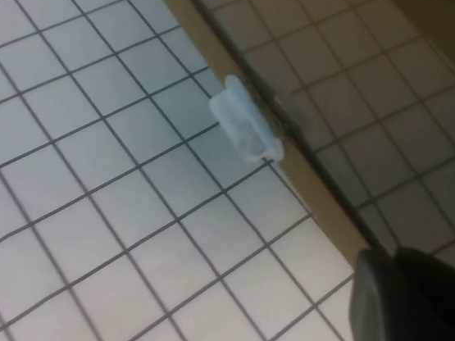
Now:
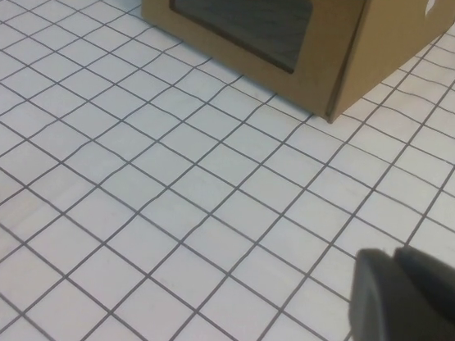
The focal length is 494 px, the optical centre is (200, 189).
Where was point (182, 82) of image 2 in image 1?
[235, 191]
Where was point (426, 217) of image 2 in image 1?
out of view
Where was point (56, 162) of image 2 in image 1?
[3, 321]
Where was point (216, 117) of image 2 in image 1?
[268, 281]
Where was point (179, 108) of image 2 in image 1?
[218, 247]
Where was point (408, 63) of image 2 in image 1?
out of view
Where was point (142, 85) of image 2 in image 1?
[174, 184]
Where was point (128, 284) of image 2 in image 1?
out of view
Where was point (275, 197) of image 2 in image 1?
out of view
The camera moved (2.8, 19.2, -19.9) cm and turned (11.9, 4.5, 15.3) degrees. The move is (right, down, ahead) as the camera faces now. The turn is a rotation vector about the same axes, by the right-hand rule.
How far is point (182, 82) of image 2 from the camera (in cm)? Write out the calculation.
Match in image 1: (235, 191)
Lens distortion: small
With the camera's turn undone = (235, 191) rotated by (-11.9, -4.5, -15.3) degrees = (210, 289)
Shift in y = 289 − 82 = 207 px
Pixels from centre = 289 − 189 = 100 px
Depth = (focal length × move down − pixels from centre × move ahead) ÷ shift = (494 × 19.2 − 100 × (-19.9)) ÷ 207 = (9484.8 − (-1990)) ÷ 207 = 11474.8 ÷ 207 = 55.4 cm
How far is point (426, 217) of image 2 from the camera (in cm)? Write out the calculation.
Match in image 1: out of view, so can't triangulate
Depth ≈ 43.3 cm
